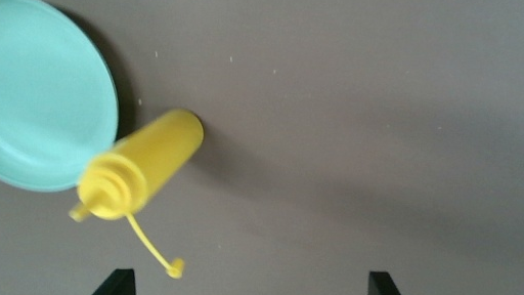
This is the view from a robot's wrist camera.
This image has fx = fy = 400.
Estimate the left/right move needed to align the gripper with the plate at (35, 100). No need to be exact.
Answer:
24 cm left to line up with the plate.
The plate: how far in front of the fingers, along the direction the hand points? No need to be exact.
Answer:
The plate: 26 cm.
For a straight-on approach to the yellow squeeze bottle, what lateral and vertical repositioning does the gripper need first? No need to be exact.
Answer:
Shift 9 cm left and 2 cm up.
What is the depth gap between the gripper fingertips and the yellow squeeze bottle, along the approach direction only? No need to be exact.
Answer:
I'd say 10 cm.
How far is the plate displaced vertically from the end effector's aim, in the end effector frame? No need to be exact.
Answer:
Target offset 7 cm up.
